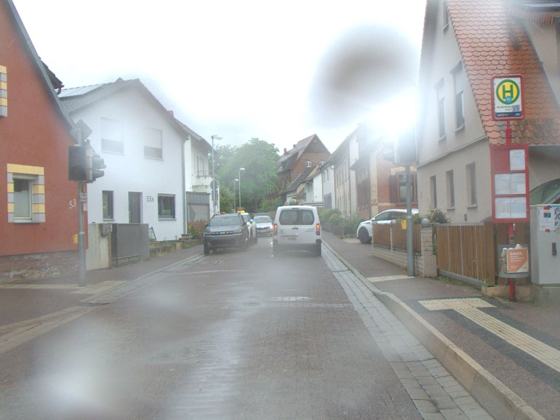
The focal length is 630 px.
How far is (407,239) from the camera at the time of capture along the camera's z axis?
604 inches

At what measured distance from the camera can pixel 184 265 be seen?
2112cm

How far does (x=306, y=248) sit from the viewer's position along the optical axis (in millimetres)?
22090

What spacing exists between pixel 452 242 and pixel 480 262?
1.82m

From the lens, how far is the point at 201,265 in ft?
68.9

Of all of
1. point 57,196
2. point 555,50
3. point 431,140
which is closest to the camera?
point 555,50

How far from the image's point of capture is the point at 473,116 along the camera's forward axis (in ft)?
50.0

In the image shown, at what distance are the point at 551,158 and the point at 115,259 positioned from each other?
13772 mm

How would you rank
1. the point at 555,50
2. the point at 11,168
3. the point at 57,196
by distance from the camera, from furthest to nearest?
the point at 57,196 > the point at 11,168 > the point at 555,50

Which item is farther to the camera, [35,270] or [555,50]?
[35,270]

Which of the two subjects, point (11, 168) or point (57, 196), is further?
point (57, 196)

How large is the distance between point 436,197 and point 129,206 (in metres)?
15.5

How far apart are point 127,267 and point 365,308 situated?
501 inches

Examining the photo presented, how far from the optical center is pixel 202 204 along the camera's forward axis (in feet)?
160

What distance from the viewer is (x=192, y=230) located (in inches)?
1372

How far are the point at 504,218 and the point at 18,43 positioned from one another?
12.9m

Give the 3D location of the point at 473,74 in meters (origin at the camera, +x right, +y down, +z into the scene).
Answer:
(4.42, -2.95, 14.21)

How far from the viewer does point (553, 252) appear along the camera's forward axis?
28.7ft

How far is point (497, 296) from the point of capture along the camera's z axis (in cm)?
904

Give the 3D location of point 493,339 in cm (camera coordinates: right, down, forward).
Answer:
(214, 124, 627)

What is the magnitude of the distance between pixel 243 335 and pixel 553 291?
14.4 ft

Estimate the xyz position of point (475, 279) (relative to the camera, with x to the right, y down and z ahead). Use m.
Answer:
(3.37, 1.14, 10.76)

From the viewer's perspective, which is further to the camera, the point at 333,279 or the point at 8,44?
the point at 8,44
